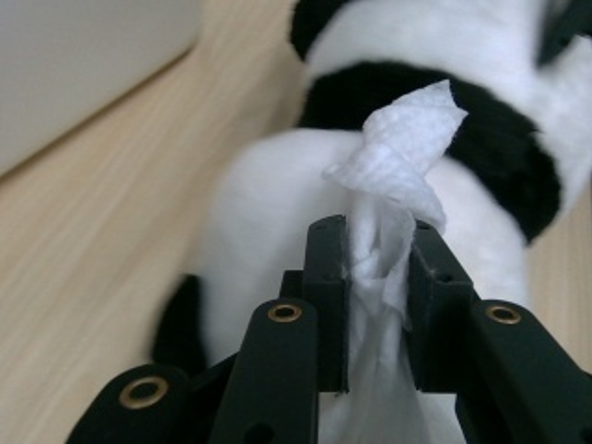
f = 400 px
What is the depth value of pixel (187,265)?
around 220 millimeters
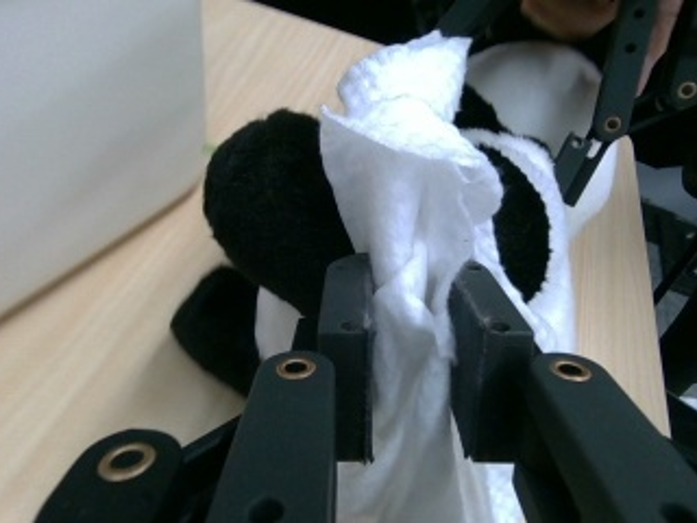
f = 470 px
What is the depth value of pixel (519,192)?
around 142 millimeters
